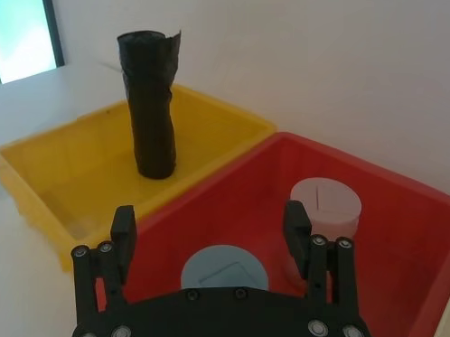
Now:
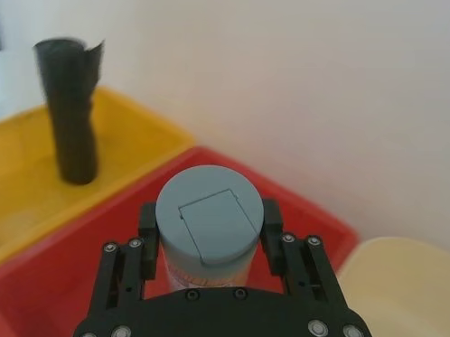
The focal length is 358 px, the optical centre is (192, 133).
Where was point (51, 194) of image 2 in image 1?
[133, 187]
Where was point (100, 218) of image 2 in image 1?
[193, 201]
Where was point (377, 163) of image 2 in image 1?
out of view
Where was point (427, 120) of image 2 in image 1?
out of view
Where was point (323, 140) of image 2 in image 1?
[416, 118]
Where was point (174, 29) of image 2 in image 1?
[244, 19]
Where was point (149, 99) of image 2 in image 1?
[217, 95]
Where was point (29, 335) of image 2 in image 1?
hidden
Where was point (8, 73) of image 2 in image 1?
[76, 82]
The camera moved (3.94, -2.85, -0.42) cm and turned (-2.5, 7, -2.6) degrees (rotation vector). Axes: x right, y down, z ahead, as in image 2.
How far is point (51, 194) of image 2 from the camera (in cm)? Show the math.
In image 1: (133, 187)
Lens distortion: small
Without the rotation = (133, 187) rotated by (2.5, -7, 2.6) degrees = (85, 169)
Disparity in x = 85 − 51 = 34 px
Pixels from centre = 85 − 192 = -107 px
Depth = (focal length × move right − pixels from centre × move ahead) / disparity = (358 × 3.94 − (-107) × (-0.42)) / 34 = (1410.52 − 44.94) / 34 = 1365.58 / 34 = 40.2 cm
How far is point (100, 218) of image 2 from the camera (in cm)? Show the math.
In image 1: (193, 201)
Lens distortion: small
Without the rotation = (193, 201) rotated by (2.5, -7, 2.6) degrees = (146, 184)
Disparity in x = 146 − 100 = 46 px
Pixels from centre = 146 − 192 = -46 px
Depth = (focal length × move right − pixels from centre × move ahead) / disparity = (358 × 3.94 − (-46) × (-0.42)) / 46 = (1410.52 − 19.32) / 46 = 1391.2 / 46 = 30.2 cm
